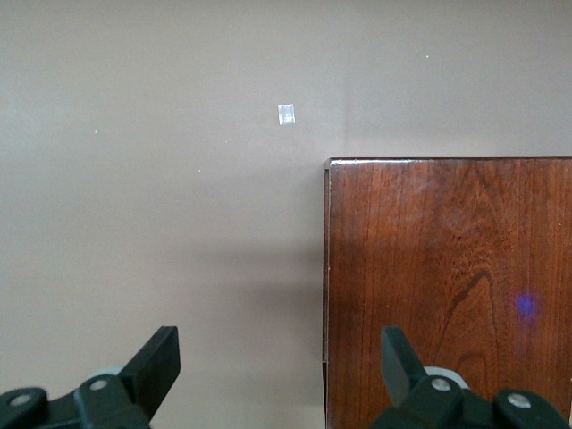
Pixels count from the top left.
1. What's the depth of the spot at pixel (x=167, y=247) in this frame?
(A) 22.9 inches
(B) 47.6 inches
(A) 22.9 inches
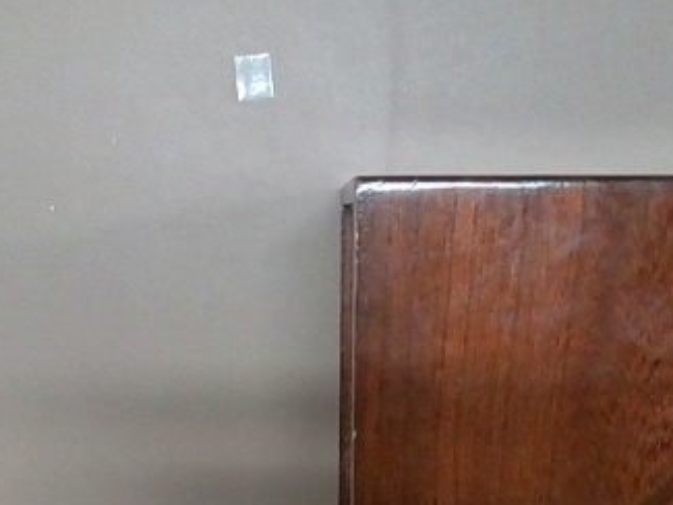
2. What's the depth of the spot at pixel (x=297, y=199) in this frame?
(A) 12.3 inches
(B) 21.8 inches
(B) 21.8 inches
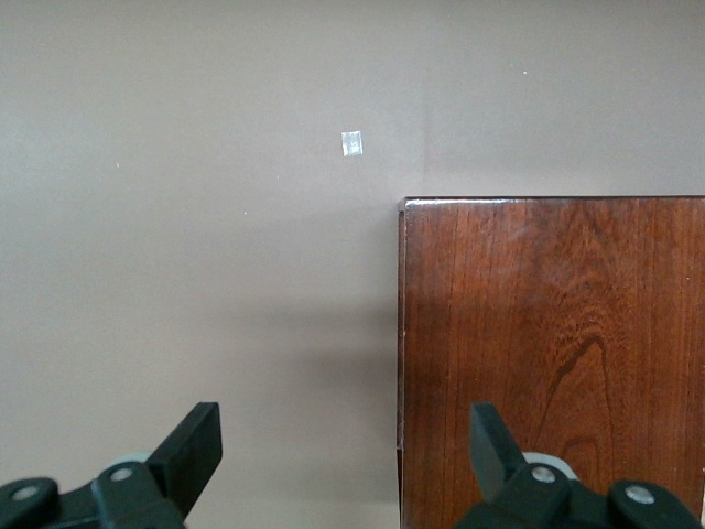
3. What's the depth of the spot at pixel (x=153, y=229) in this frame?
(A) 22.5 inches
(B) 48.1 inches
(A) 22.5 inches
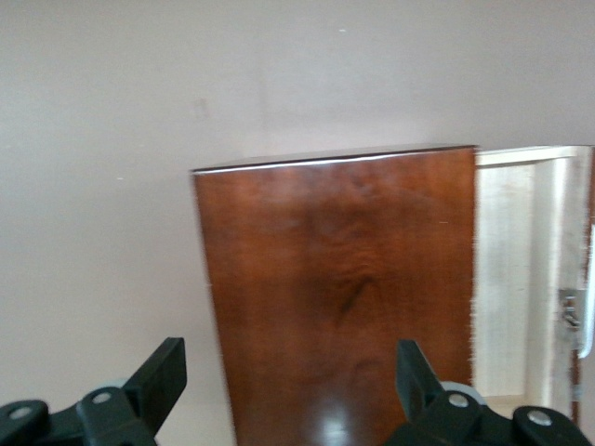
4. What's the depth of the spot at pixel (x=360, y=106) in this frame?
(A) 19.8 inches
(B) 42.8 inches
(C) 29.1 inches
(A) 19.8 inches
